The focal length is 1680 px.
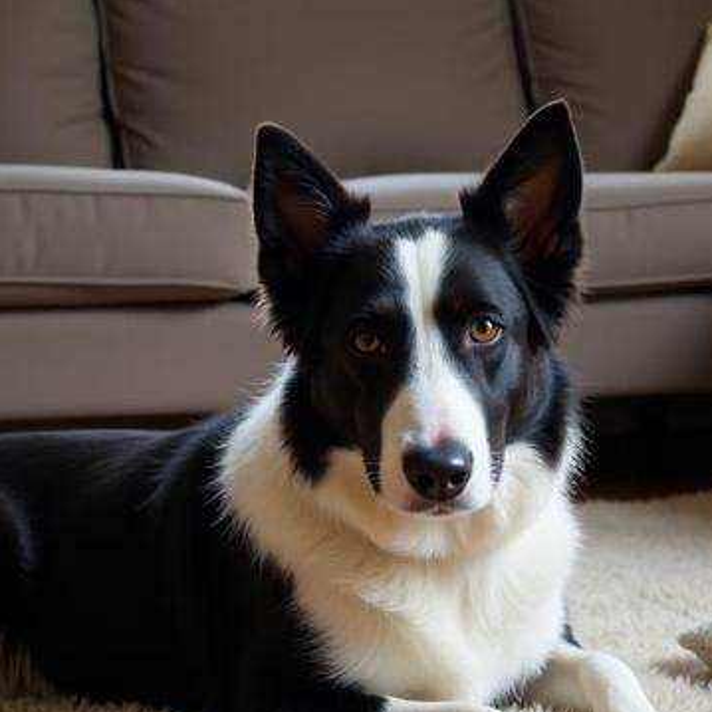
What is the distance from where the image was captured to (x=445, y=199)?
3.65 metres

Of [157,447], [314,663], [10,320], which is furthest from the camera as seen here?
[10,320]

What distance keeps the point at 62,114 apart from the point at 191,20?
416mm

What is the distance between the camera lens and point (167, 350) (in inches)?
138

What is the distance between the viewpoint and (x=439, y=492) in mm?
1705

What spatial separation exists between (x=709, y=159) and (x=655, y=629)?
202 cm

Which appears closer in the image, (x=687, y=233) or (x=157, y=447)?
(x=157, y=447)

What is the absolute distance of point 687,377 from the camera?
3.77 metres

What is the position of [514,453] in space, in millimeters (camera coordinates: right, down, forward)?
(181, 111, 1905)

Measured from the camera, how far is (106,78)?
14.4 feet

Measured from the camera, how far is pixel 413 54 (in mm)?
4432

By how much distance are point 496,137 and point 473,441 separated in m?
2.78

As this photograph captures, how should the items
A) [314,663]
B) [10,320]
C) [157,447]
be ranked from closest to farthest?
[314,663]
[157,447]
[10,320]

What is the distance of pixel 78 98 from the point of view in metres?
4.30

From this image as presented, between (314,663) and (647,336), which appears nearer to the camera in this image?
(314,663)

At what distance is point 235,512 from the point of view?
1975mm

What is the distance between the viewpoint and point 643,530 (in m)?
3.29

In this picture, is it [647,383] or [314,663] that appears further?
[647,383]

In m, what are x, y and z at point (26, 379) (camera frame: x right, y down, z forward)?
(-0.67, 0.05, 3.43)

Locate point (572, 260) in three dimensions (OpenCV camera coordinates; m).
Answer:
(0.25, -0.11, 1.95)

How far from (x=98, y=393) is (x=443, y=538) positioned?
1.72 m

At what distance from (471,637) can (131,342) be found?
5.77 feet

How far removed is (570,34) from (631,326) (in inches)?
45.7
